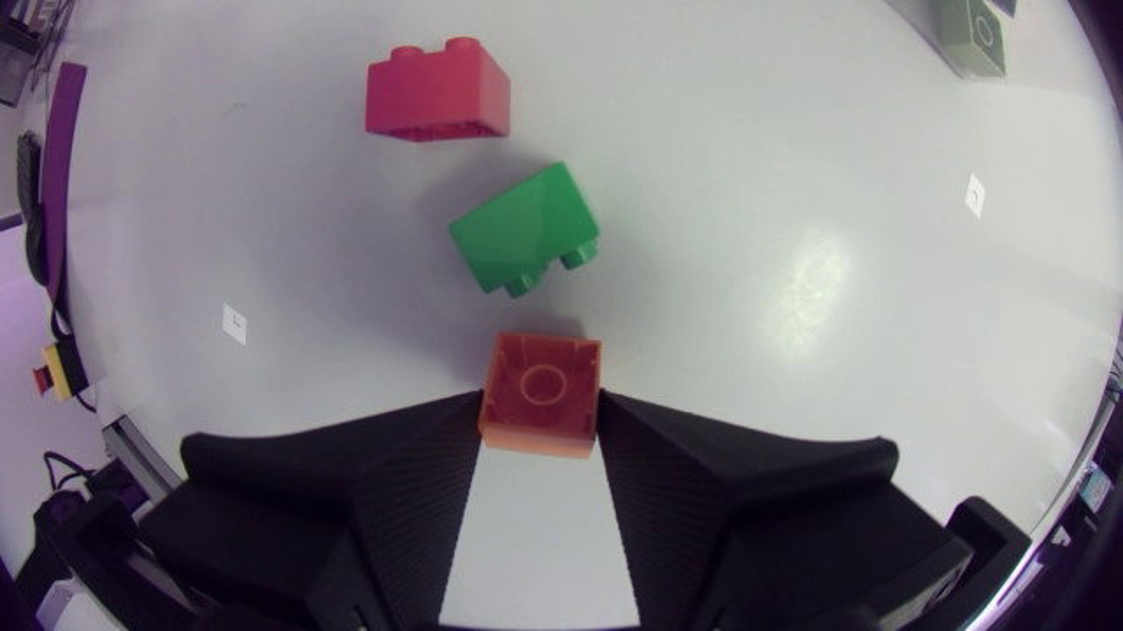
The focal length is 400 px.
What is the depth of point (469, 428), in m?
0.12
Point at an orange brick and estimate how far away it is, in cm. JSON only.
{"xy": [539, 395], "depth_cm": 13.3}
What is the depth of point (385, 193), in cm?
12.3
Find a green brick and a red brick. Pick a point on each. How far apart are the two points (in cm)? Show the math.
Green brick: at (523, 228), depth: about 9.0 cm
Red brick: at (439, 92), depth: about 8.3 cm
Gap in the image plane: about 3.8 cm
Depth gap = 9.0 - 8.3 = 0.7 cm
Straight-line distance = sqrt(gap in the image plane^2 + depth gap^2) = sqrt(3.8^2 + 0.7^2) = 3.9 cm
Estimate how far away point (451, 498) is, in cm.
9.7
